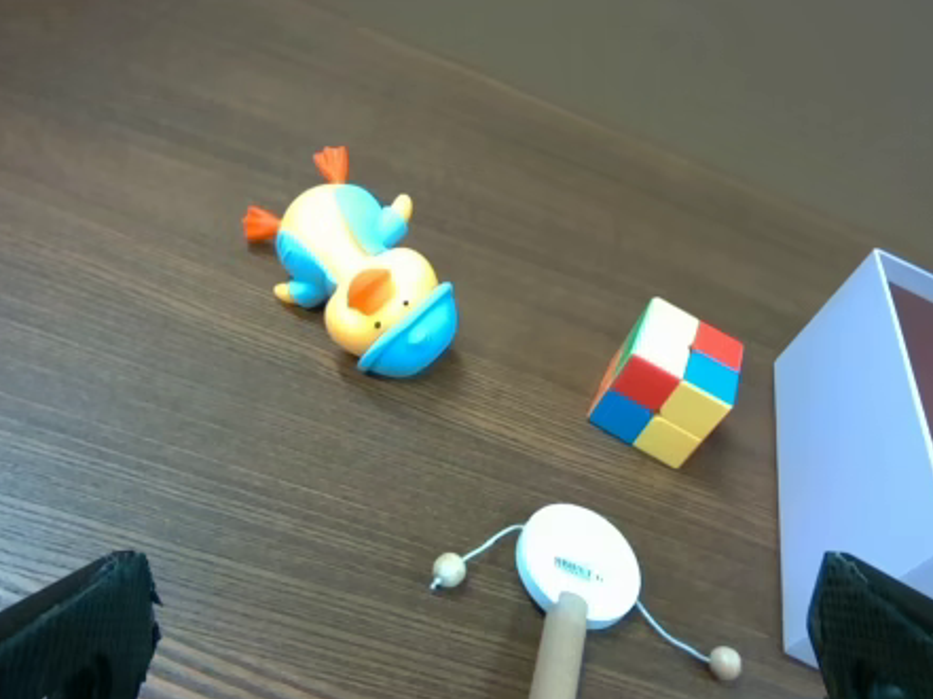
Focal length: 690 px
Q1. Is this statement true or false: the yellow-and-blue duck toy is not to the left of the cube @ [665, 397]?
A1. false

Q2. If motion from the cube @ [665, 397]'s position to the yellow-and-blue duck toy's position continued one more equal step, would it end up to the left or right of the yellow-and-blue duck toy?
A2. left

